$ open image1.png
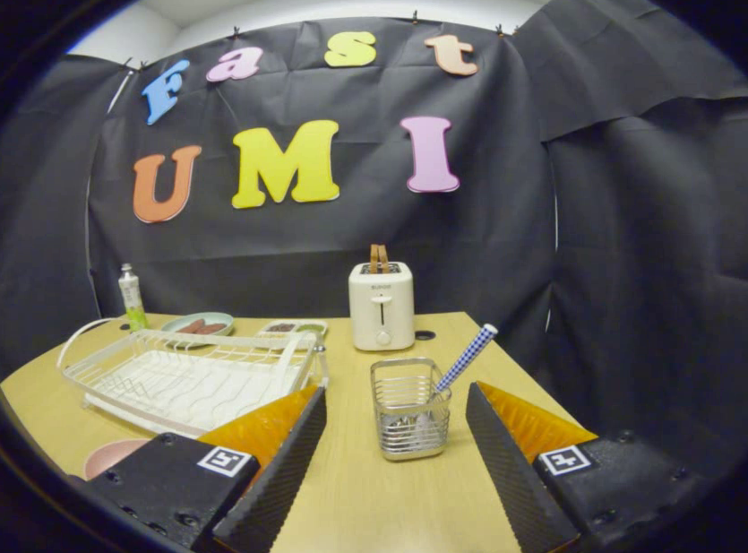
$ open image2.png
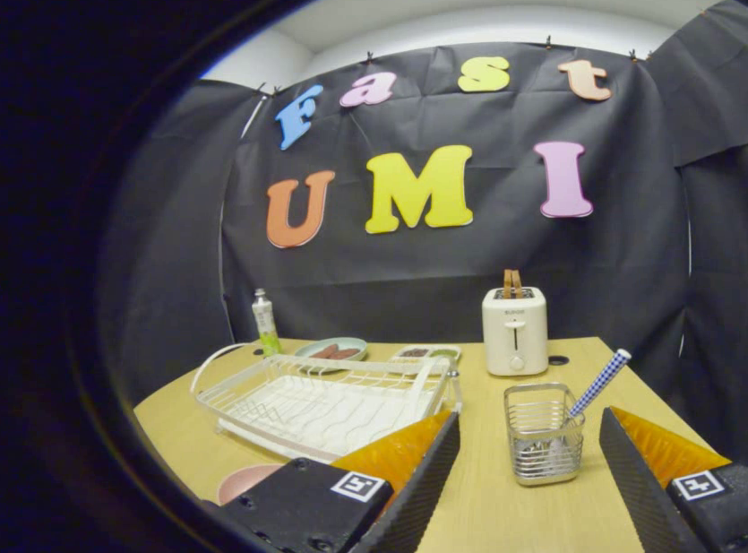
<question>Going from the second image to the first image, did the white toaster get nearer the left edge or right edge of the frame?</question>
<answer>left edge</answer>
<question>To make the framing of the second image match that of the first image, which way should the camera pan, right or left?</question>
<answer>right</answer>
